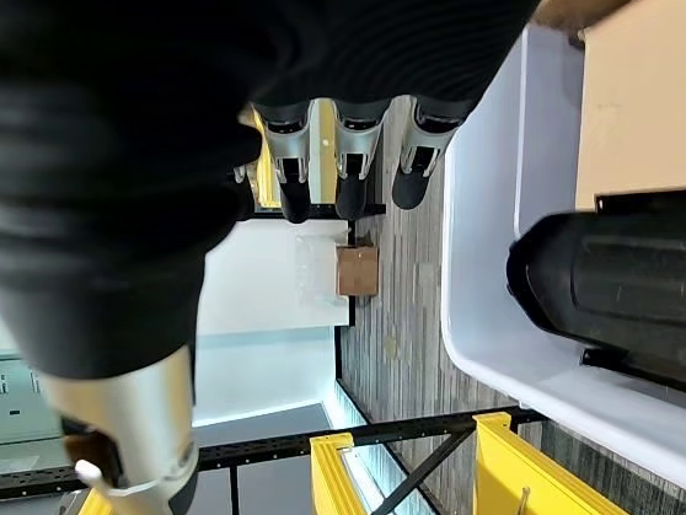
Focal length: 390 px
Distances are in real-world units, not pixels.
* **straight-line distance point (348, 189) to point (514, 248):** 28.4 centimeters
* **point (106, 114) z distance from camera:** 4.5 centimeters
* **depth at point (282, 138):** 14.3 centimeters
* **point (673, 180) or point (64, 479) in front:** Point (673, 180)
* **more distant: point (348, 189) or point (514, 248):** Point (514, 248)
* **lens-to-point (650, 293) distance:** 28.0 centimeters
